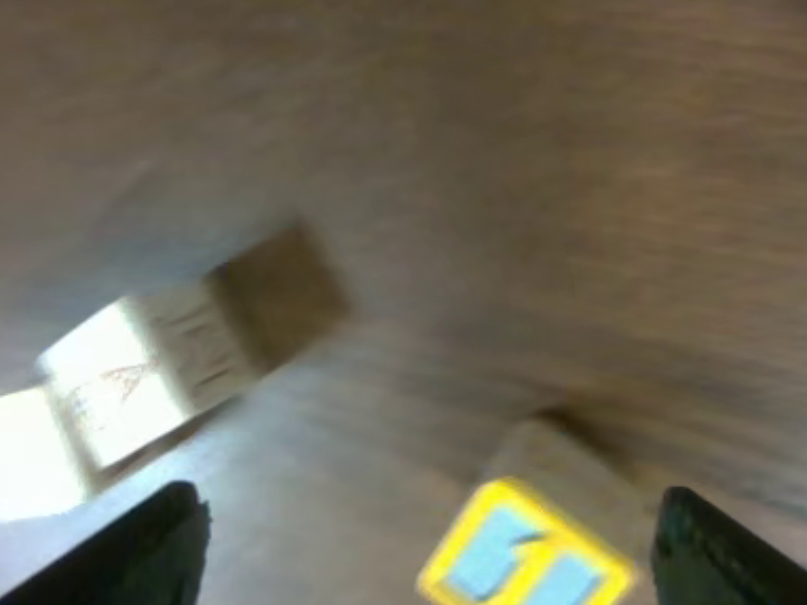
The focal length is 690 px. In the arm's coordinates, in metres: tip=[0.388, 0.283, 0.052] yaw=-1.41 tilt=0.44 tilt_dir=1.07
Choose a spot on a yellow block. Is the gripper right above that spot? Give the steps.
Yellow block: pixel (527, 578)
Spot straight below the gripper: (521, 387)
Gap right in the picture: about 0.009 m
Gap up in the picture: about -0.026 m
Picture right, in the arm's axes = (cos(yaw), sin(yaw)) = (cos(-1.41), sin(-1.41)) = (0.160, -0.987)
Picture up, in the arm's axes = (-sin(yaw), cos(yaw)) = (0.987, 0.160)
Move = gap right * picture right + gap up * picture up = 0.009 * (0.160, -0.987) + (-0.026) * (0.987, 0.160) = (-0.024, -0.013) m
New position = tip + move = (0.388, 0.283) + (-0.024, -0.013) = (0.364, 0.270) m
Length of the move = sqrt((-0.024)^2 + (-0.013)^2) = 0.027 m
Lined up (within 0.02 m)? 0.027 >= 0.02, so no
